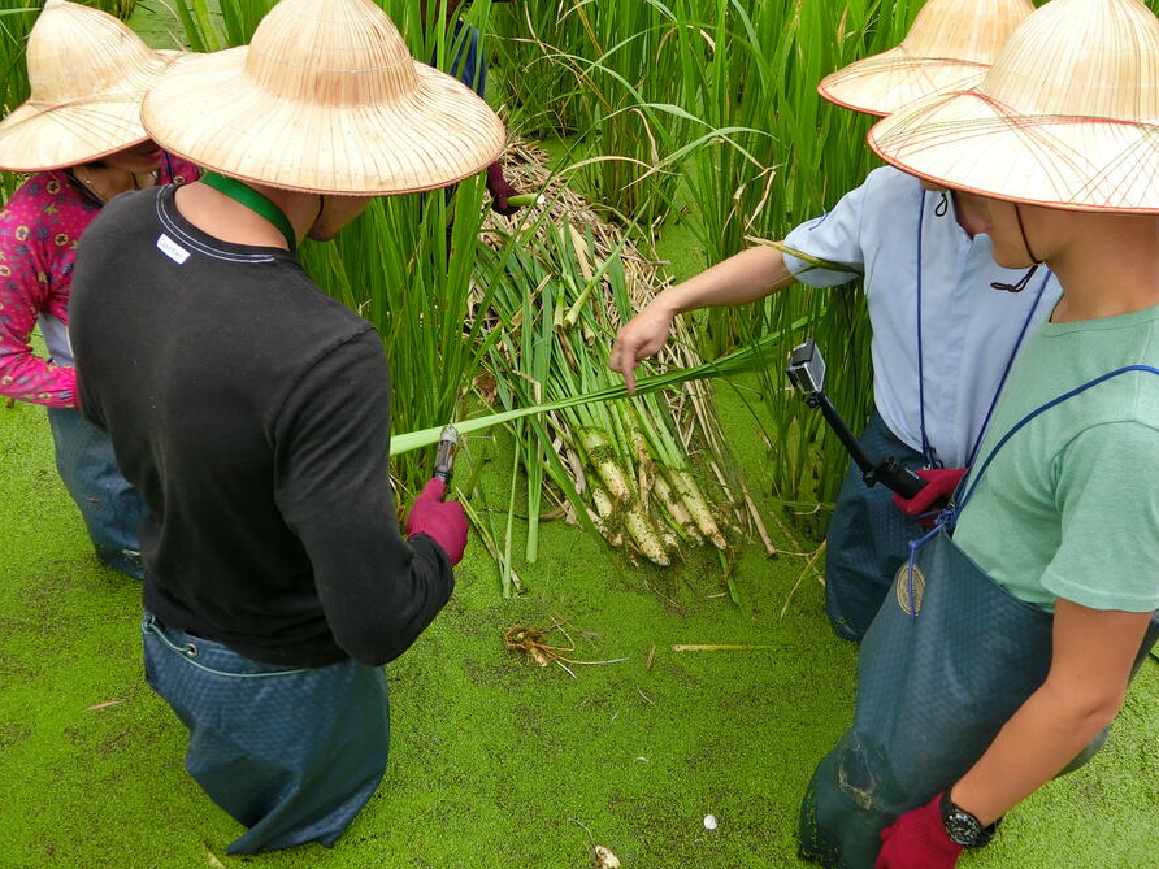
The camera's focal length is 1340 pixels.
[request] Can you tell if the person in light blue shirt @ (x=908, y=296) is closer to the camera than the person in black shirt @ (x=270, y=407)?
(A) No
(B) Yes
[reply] A
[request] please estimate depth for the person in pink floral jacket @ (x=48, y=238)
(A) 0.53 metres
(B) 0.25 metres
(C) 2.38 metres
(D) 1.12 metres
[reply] C
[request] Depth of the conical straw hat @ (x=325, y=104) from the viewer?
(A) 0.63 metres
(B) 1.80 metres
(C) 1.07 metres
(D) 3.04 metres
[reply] B
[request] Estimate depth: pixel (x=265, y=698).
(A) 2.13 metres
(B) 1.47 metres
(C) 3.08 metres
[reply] A
